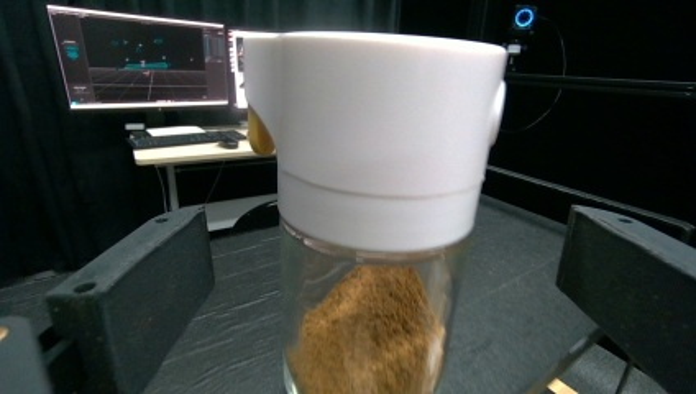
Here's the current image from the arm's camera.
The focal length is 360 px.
What is the depth value of the spice jar at column 378, row 214? Give it in millimetres. A rough figure will do. Answer in a sentence. Answer: Seen from the camera, the spice jar at column 378, row 214 lies at a depth of 80 mm.
Is the point at column 5, row 133 at a shallower depth than the point at column 353, row 302? Yes or no? Answer: No
Report the depth value at the point at column 570, row 102. Give it in millimetres. A rough figure will do. Answer in a sentence. Answer: The point at column 570, row 102 lies at roughly 1082 mm from the camera.
Which is more close to camera, the point at column 73, row 107 or the point at column 258, row 25? Answer in a sentence. Answer: Of the point at column 73, row 107 and the point at column 258, row 25, the camera is closer to the point at column 73, row 107.
Range to the point at column 417, row 174? Give it in millimetres. A rough figure will do. Answer in a sentence. Answer: Seen from the camera, the point at column 417, row 174 lies at a depth of 78 mm.
So how far away from us is the point at column 591, row 86 in this picture? Give it in millimetres. A rough figure will do. Answer in a sentence. Answer: The point at column 591, row 86 appears at a camera distance of 1011 mm.
